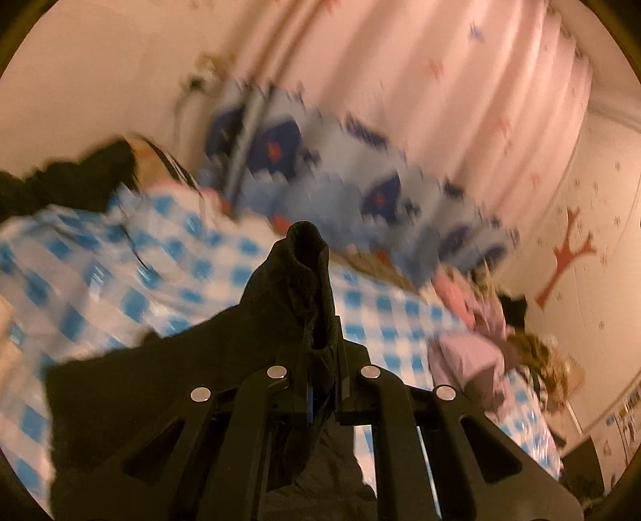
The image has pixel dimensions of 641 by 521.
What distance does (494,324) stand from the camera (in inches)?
37.31

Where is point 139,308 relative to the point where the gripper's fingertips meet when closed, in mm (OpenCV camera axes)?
(-378, 65, 287)

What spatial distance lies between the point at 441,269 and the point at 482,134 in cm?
70.6

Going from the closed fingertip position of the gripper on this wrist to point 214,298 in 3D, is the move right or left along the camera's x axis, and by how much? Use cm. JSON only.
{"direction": "left", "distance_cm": 25.1}

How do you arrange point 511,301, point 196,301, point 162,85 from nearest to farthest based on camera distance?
point 196,301 → point 162,85 → point 511,301

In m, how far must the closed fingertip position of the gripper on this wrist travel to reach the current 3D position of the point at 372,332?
0.624

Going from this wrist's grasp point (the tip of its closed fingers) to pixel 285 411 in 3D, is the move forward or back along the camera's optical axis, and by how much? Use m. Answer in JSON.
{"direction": "back", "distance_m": 0.065}

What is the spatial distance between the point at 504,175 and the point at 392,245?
0.683m

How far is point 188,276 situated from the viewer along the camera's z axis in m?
0.578

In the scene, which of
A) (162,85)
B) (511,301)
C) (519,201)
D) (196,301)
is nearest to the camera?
(196,301)

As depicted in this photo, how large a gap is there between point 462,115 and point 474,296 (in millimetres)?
855

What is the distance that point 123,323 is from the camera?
1.239 feet

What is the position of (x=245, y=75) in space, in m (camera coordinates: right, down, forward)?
(-0.236, -0.608, 0.615)

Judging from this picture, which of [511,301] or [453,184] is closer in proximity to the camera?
[453,184]

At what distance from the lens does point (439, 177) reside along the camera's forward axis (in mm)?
881

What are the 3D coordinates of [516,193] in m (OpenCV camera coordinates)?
(1.038, -0.356, 0.952)

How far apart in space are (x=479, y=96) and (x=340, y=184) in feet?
2.380

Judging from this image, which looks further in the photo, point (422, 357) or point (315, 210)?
point (315, 210)

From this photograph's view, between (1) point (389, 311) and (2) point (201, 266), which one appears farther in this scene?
(1) point (389, 311)

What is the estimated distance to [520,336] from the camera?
3.084ft

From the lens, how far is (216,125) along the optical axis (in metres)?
0.708

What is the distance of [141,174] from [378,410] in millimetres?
771

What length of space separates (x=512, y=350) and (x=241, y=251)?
102.8 centimetres

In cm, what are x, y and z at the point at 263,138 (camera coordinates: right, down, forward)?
(-17.9, -40.1, 72.5)

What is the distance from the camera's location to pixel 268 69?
23.36 inches

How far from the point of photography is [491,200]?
96.1 centimetres

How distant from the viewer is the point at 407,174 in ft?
2.863
